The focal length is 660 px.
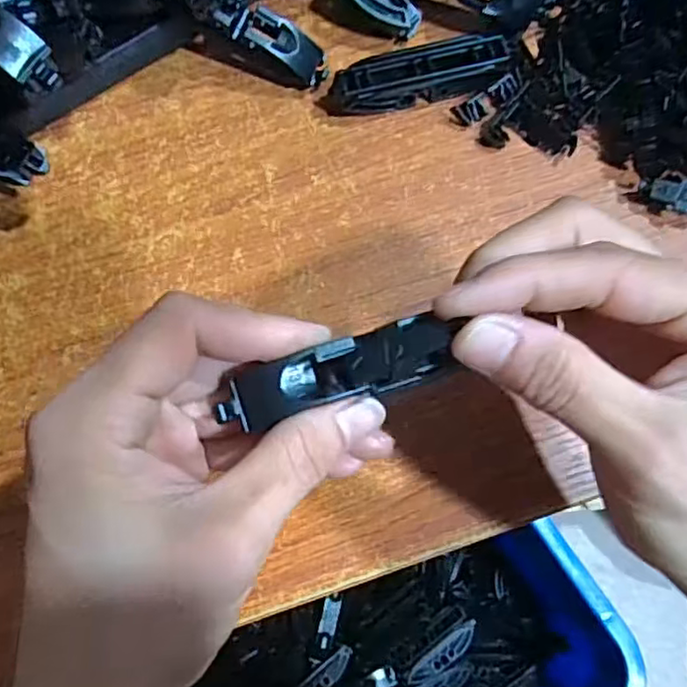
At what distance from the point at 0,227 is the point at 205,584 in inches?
7.84

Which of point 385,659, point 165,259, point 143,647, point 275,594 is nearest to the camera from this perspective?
point 143,647

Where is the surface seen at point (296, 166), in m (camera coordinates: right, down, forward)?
(-0.020, -0.077, 0.285)

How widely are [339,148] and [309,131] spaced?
0.02m

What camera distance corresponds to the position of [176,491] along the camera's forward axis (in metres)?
0.15

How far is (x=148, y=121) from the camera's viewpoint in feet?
0.96

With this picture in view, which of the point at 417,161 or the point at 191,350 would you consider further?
the point at 417,161

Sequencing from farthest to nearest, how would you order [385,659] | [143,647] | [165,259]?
[385,659] > [165,259] > [143,647]

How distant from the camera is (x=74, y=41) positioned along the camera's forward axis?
0.24 meters

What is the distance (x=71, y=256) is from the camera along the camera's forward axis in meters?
0.27

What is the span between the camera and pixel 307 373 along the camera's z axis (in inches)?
6.82

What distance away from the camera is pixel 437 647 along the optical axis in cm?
58.3

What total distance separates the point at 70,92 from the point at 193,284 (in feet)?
0.32

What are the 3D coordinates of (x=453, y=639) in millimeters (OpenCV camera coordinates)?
(98, 263, 585)

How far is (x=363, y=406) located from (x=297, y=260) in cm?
11.2

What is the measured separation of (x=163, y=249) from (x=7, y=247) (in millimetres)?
65

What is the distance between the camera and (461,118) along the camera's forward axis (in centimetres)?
28.7

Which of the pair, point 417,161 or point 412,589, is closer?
point 417,161

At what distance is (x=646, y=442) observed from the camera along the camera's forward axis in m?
0.15

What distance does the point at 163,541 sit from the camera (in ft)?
0.48

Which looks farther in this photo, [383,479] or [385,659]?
[385,659]

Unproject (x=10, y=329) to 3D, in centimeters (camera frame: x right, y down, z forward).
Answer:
(-13.4, -0.5, 26.4)

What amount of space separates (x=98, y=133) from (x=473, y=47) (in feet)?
0.55
